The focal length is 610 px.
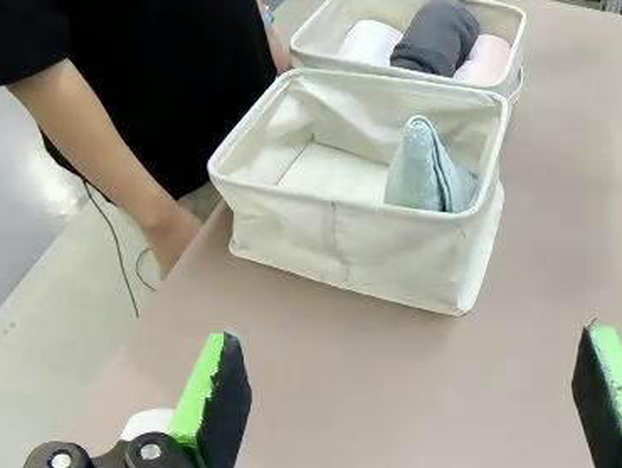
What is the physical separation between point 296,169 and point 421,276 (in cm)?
25.5

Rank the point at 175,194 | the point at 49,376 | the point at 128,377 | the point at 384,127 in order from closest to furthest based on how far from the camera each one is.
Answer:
the point at 128,377 < the point at 384,127 < the point at 175,194 < the point at 49,376

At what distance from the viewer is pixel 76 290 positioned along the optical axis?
1811 millimetres

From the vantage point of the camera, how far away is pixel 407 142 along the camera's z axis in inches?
20.26

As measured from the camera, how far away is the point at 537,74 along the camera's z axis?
90.2 cm

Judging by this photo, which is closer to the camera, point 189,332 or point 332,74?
point 189,332

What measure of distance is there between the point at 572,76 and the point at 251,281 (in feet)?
2.03

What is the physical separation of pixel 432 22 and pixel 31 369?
146.2cm

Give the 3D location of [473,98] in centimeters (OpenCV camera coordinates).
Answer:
(18.2, -15.3, 65.9)

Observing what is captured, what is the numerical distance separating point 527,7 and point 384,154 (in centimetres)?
56.7

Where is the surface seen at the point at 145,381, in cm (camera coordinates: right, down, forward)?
(-16.6, 14.7, 58.2)

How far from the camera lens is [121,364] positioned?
1.960ft

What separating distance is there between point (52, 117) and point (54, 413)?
3.772ft

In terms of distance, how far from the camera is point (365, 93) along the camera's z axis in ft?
2.34

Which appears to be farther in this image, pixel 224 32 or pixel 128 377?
pixel 224 32

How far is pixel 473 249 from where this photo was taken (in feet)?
1.94

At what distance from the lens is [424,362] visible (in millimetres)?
575

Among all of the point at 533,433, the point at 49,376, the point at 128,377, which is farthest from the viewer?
the point at 49,376

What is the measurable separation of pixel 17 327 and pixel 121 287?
0.36 m

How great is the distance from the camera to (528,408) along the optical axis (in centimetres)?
52.9

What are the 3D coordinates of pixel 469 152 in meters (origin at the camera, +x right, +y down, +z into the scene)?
(0.192, -0.098, 0.717)

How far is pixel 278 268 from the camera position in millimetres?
668

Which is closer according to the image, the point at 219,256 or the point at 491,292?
the point at 491,292
